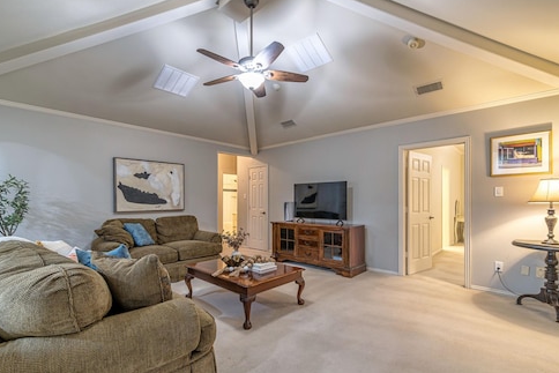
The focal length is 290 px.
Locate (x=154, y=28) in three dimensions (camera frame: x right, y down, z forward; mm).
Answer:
(-1400, -1748, 3246)

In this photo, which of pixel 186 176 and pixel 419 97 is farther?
pixel 186 176

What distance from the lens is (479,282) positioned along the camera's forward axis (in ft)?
12.5

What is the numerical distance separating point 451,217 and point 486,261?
401 centimetres

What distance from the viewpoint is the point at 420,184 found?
16.0 feet

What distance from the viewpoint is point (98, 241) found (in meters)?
3.92

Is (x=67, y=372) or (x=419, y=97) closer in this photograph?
(x=67, y=372)

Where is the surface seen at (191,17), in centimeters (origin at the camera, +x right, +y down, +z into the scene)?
(-97, -182, 320)

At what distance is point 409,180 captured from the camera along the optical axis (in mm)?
4577

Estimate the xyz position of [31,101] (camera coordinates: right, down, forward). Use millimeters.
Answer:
(-3308, -1130, 3785)

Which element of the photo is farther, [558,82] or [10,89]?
[10,89]

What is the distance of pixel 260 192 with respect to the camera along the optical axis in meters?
6.69

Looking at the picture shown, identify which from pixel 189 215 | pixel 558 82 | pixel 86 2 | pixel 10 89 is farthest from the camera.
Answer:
pixel 189 215

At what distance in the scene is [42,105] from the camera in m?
3.90

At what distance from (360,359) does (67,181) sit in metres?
4.41

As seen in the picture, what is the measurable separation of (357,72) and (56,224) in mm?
4647

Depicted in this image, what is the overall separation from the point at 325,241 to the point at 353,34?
3.00 metres

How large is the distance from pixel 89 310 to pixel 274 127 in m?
4.80

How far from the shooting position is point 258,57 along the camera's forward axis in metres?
2.66

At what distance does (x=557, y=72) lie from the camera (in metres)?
2.90

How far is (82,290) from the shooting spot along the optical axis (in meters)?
1.27

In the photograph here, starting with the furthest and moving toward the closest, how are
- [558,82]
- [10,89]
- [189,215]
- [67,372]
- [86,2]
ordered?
[189,215]
[10,89]
[558,82]
[86,2]
[67,372]

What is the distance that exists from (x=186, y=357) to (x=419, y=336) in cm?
201
